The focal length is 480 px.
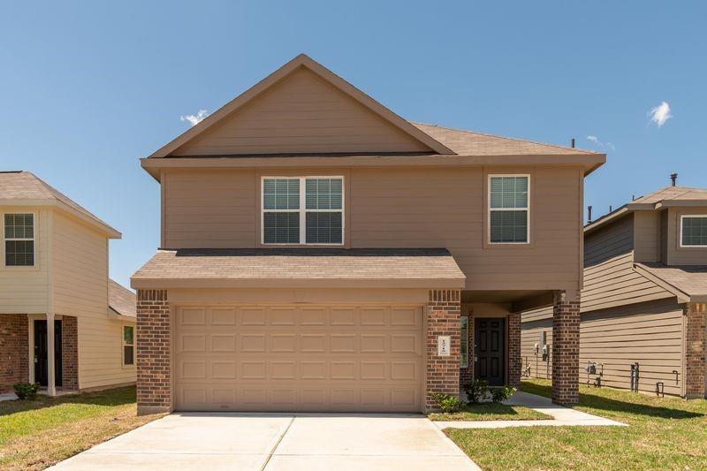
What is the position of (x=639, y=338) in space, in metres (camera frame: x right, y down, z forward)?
(8.89, 3.19, 14.91)

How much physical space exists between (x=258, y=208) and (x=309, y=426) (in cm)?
516

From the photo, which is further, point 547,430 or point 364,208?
point 364,208

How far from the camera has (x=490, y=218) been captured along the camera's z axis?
37.1 feet

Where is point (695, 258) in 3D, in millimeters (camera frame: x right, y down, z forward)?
(10535, 707, 14750)

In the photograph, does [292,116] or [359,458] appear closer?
[359,458]

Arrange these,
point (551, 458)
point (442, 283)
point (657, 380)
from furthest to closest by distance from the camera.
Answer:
1. point (657, 380)
2. point (442, 283)
3. point (551, 458)

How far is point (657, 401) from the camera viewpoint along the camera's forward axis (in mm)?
12508

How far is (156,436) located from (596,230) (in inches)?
632

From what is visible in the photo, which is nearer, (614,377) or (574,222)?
(574,222)

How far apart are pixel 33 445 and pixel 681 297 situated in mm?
14702

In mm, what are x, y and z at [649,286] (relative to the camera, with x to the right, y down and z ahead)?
(8776, 1522, 14234)

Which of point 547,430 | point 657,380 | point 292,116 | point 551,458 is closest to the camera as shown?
point 551,458

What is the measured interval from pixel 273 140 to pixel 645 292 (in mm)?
11758

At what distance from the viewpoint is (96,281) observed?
650 inches

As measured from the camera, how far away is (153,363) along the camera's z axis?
9898 mm

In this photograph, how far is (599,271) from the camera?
17375 millimetres

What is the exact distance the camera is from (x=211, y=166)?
11.3m

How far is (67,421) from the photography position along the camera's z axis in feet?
32.6

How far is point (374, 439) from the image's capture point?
304 inches

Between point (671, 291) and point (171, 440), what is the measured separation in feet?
42.3

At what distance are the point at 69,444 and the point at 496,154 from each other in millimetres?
10042

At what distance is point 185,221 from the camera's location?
11453 mm
